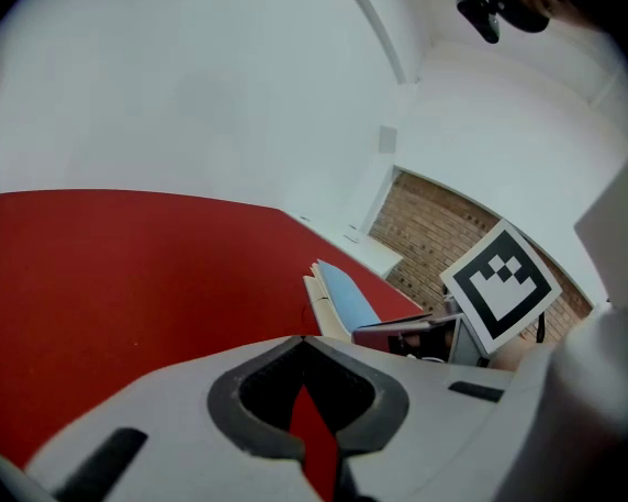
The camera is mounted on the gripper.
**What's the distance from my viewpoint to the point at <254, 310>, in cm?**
22.6

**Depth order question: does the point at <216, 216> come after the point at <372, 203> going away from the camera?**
No

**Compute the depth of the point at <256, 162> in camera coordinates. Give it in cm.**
63.2

